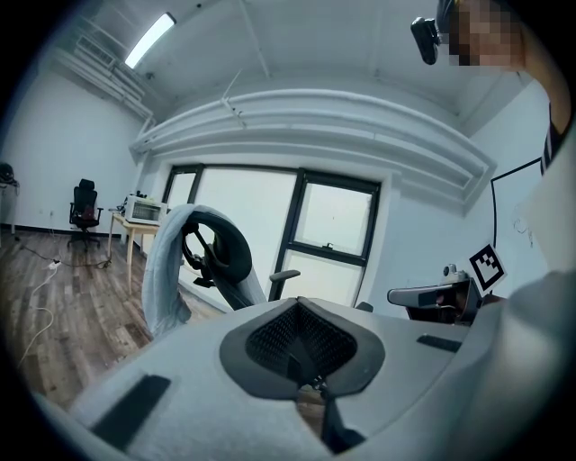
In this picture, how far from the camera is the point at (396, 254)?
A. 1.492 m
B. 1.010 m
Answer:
B.
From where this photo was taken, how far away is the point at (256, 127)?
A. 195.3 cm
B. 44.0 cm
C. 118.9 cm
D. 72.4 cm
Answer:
C.
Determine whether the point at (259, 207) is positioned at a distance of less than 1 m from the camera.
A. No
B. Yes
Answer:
A.
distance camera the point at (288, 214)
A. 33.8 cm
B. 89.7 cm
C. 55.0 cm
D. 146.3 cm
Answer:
D.
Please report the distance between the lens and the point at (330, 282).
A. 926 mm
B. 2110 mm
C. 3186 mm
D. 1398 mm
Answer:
D.
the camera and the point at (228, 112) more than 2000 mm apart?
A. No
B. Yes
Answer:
A.
